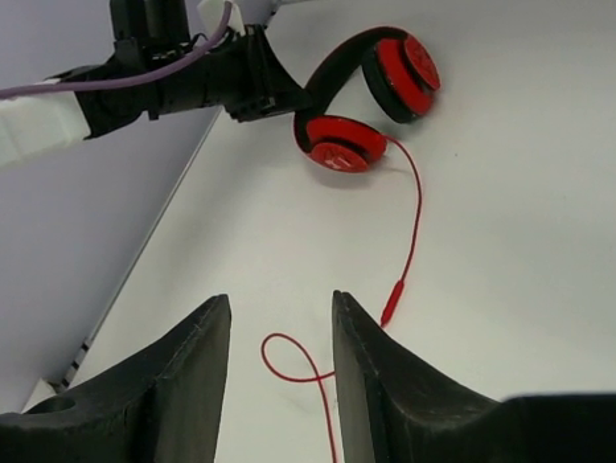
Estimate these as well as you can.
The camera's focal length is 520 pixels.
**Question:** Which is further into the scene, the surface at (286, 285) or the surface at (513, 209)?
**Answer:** The surface at (286, 285).

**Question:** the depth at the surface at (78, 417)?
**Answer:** Approximately 64 mm.

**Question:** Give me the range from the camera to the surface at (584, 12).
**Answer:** Approximately 501 mm.

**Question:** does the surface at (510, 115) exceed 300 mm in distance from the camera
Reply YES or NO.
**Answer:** YES.

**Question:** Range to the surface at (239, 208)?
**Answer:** Approximately 688 mm.

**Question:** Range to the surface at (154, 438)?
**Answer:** Approximately 69 mm.

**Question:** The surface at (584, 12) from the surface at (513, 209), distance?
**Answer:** Approximately 215 mm.

